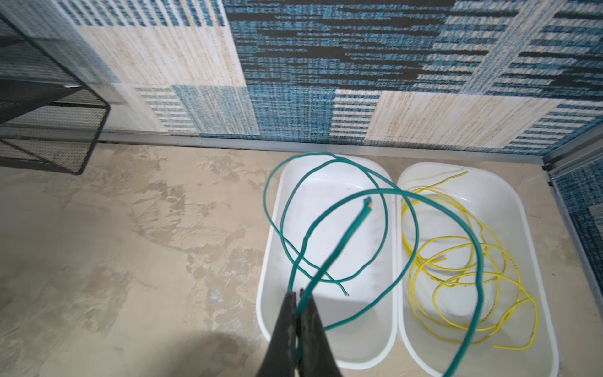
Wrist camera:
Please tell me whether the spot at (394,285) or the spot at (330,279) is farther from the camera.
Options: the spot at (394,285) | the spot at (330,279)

the spot at (330,279)

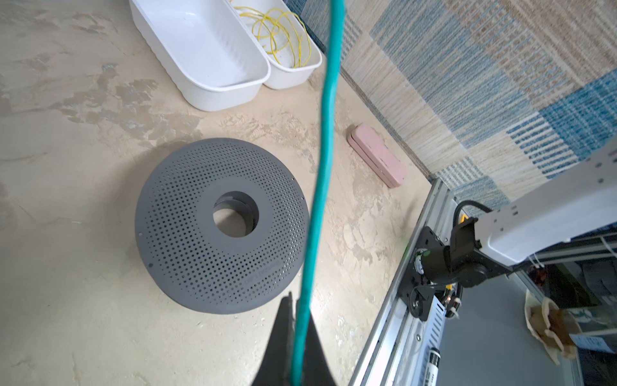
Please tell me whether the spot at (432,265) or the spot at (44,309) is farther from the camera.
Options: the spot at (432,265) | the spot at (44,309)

the spot at (432,265)

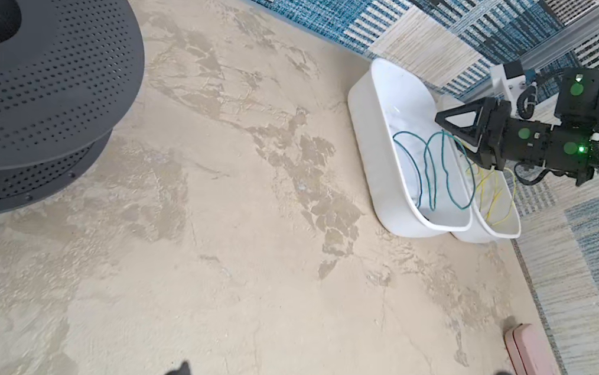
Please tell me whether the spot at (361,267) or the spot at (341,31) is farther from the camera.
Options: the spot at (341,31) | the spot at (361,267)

the spot at (341,31)

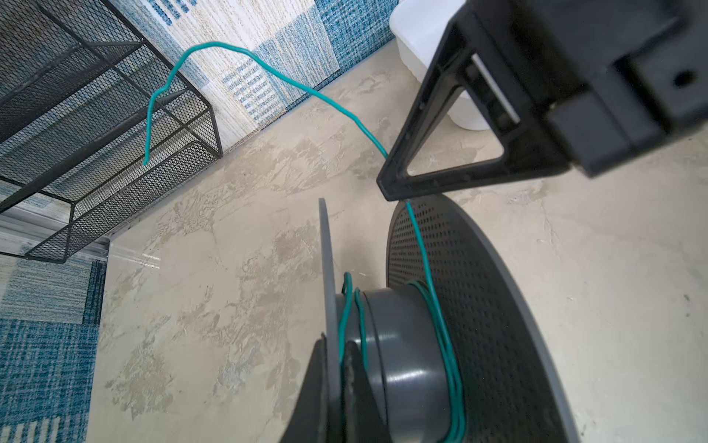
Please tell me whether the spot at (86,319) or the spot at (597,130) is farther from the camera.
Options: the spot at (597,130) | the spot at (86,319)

the spot at (86,319)

